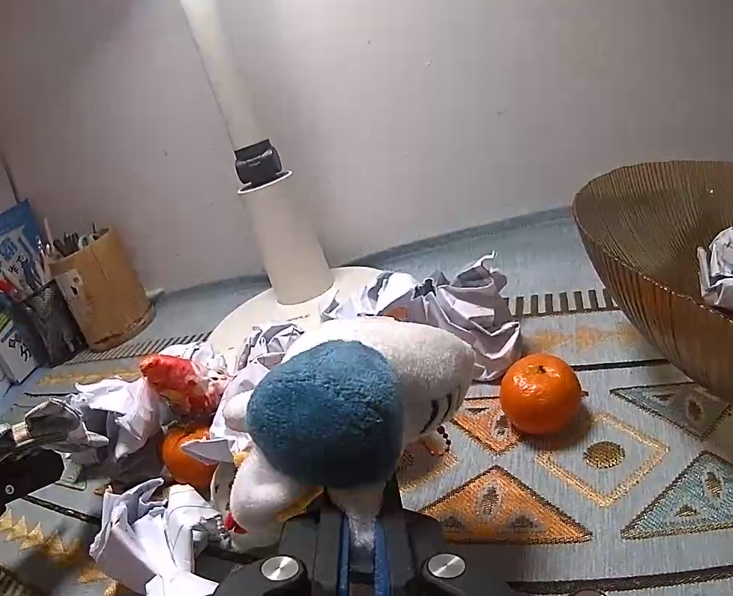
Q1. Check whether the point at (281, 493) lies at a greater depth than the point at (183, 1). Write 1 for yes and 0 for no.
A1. 0

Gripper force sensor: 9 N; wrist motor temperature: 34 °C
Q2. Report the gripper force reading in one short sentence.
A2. The gripper force reading is 9 N.

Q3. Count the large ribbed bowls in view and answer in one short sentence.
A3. There is one large ribbed bowl.

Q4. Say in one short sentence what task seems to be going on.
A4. The gripper seems to be picking up a plush toy from a cluttered table.

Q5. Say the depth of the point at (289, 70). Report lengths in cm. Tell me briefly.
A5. It's roughly 40.2 centimeters from the lens.

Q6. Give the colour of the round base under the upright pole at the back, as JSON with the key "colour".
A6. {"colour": "white"}

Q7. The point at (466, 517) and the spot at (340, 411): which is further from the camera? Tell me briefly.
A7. It would be the point at (466, 517).

